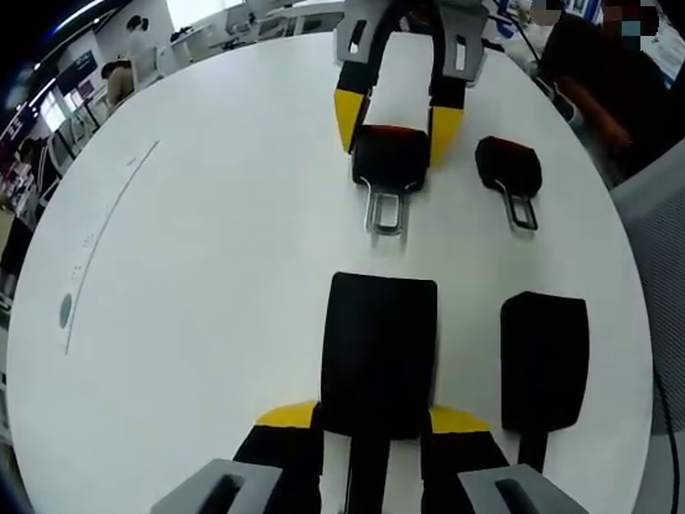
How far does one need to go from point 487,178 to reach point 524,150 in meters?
0.046

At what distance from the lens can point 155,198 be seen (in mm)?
215

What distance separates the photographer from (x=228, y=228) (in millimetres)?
182

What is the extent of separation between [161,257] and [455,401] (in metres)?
0.233

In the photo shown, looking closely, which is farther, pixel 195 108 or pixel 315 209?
pixel 195 108

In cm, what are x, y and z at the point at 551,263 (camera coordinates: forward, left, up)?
(14.6, -15.1, -0.1)

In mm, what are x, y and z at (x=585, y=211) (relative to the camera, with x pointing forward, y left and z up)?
(165, -225, 51)

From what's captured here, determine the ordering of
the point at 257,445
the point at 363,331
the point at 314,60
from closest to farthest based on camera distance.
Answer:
the point at 257,445 → the point at 363,331 → the point at 314,60

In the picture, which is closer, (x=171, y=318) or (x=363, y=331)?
(x=363, y=331)

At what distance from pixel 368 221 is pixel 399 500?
0.566 feet

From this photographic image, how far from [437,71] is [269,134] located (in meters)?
0.164

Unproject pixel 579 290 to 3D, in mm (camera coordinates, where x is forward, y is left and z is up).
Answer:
(134, -174, -20)

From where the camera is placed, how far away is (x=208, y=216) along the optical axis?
191 mm

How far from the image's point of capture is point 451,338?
5.21 inches

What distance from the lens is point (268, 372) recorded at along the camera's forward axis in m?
0.133

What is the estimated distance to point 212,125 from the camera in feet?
0.861

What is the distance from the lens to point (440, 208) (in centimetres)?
17.3

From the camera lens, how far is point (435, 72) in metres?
0.138

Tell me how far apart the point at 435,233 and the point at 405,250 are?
25mm

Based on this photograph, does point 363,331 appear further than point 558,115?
No

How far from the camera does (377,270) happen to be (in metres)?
0.156

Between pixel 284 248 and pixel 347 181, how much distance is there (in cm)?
6.9

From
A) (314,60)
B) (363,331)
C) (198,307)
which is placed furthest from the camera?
(314,60)
